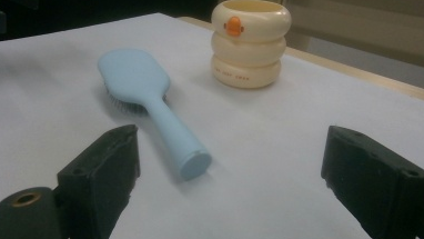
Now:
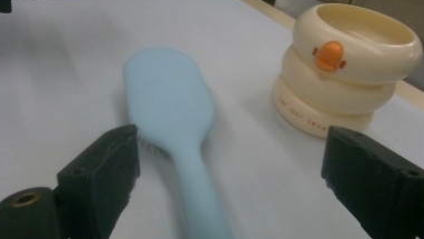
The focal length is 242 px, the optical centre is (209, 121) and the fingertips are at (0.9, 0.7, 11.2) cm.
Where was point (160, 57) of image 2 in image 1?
[123, 52]
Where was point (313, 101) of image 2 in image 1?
[235, 62]
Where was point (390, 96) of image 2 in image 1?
[284, 48]
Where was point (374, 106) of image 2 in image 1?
[276, 56]
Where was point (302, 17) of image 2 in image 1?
[215, 9]
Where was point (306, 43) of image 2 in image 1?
[219, 23]
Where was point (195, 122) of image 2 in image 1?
[156, 84]
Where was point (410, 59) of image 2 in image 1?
[285, 21]
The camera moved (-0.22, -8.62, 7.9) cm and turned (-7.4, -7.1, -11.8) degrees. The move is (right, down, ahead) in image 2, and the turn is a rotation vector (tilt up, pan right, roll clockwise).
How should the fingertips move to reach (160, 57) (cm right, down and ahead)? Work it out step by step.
Match in image 1: (123, 52)
Lens distortion: small
With the camera's turn undone = (123, 52) rotated by (7.4, 7.1, 11.8) degrees = (171, 6)
Parallax in y = 6 − 57 = -51 px
Pixels from centre = 6 − 121 = -115 px
Depth = (focal length × move down − pixels from centre × move ahead) ÷ parallax = (242 × (-8.62) − (-115) × 7.9) ÷ (-51) = (-2086.04 − (-908.5)) ÷ (-51) = -1177.54 ÷ (-51) = 23.1 cm
Right of the camera = (x − centre x) × depth ÷ focal length = (160 − 209) × 23.1 ÷ 242 = -4.7 cm
Down from the camera = (y − centre y) × depth ÷ focal length = (57 − 121) × 23.1 ÷ 242 = -6.1 cm
From the fingertips = (right, down, depth) − fingertips = (-4.7, -6.1, 23.1) − (0.9, 0.7, 11.2) = (-5.6, -6.8, 11.9) cm
Between the fingers? no
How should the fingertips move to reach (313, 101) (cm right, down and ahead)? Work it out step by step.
Match in image 1: (235, 62)
Lens distortion: small
With the camera's turn undone = (235, 62) rotated by (7.4, 7.1, 11.8) degrees = (283, 36)
Parallax in y = 36 − 101 = -65 px
Pixels from centre = 36 − 121 = -85 px
Depth = (focal length × move down − pixels from centre × move ahead) ÷ parallax = (242 × (-8.62) − (-85) × 7.9) ÷ (-65) = (-2086.04 − (-671.5)) ÷ (-65) = -1414.54 ÷ (-65) = 21.8 cm
Right of the camera = (x − centre x) × depth ÷ focal length = (313 − 209) × 21.8 ÷ 242 = 9.4 cm
Down from the camera = (y − centre y) × depth ÷ focal length = (101 − 121) × 21.8 ÷ 242 = -1.8 cm
From the fingertips = (right, down, depth) − fingertips = (9.4, -1.8, 21.8) − (0.9, 0.7, 11.2) = (8.5, -2.5, 10.6) cm
Between the fingers? no
